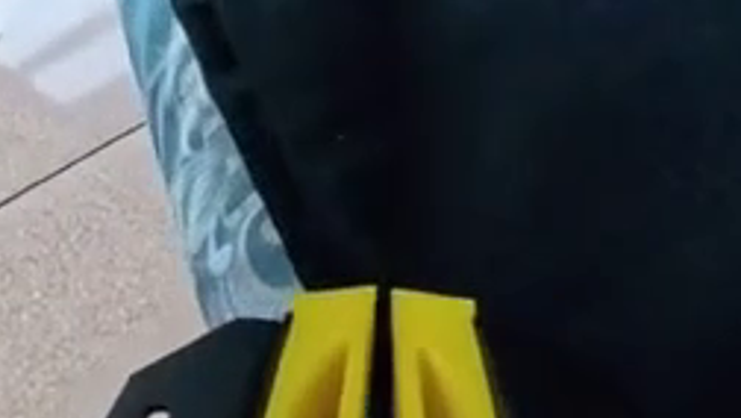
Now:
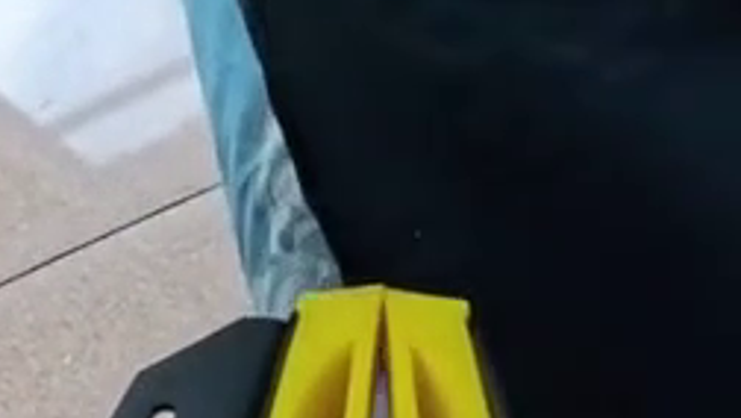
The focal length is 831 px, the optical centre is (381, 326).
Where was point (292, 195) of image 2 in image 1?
[198, 92]
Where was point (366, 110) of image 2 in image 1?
[283, 8]
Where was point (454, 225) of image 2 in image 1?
[380, 122]
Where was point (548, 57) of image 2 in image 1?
out of view
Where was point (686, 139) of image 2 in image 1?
[613, 14]
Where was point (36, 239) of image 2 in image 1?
out of view
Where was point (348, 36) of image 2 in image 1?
out of view
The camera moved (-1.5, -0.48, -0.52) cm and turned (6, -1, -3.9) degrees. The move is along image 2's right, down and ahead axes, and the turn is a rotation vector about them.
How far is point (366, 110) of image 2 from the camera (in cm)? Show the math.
Same point in image 1: (283, 8)
Lens distortion: too large to triangulate
Depth ≈ 25.3 cm
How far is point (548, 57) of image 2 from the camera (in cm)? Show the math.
Same point in image 1: out of view, so can't triangulate
Depth ≈ 24.2 cm
